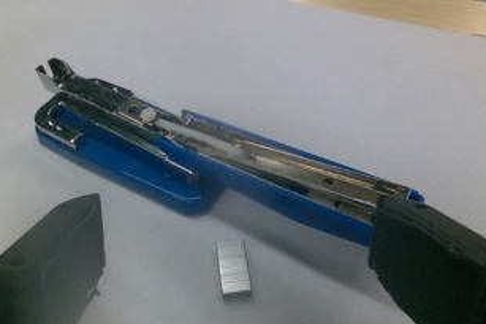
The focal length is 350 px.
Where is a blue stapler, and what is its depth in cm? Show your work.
Position in the image: (179, 157)
Edges: (200, 212), (232, 126)
Span in the image = sqrt((232 - 200)**2 + (212 - 126)**2) = 92 px
Real span ~ 4.4 cm
Distance from the camera = focal length * real span / span in the image = 350 * 4.4 / 92 = 16.7 cm
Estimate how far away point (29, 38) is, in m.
0.316
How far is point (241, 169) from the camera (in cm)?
14.7
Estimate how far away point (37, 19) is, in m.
0.340
